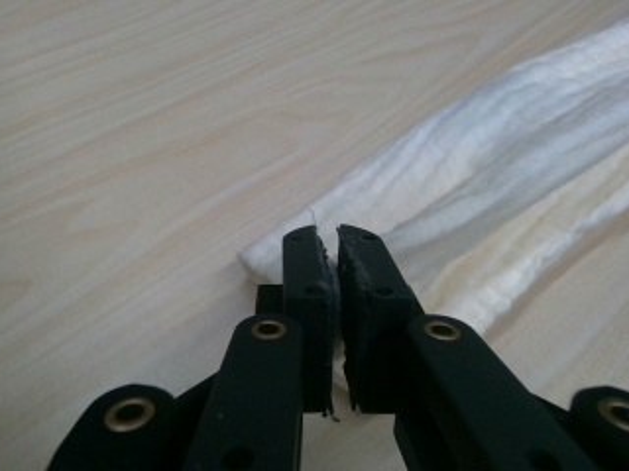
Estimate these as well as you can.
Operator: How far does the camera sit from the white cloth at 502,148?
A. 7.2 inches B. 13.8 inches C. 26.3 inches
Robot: A
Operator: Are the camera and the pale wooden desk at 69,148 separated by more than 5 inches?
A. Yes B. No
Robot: A
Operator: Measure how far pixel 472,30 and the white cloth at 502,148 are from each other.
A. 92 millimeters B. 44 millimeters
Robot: A
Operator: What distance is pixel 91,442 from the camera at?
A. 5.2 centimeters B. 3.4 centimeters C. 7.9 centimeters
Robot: A
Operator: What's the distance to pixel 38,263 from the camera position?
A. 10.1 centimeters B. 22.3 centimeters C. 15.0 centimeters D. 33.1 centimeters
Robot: C
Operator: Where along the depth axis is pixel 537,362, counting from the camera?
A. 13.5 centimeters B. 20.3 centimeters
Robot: A
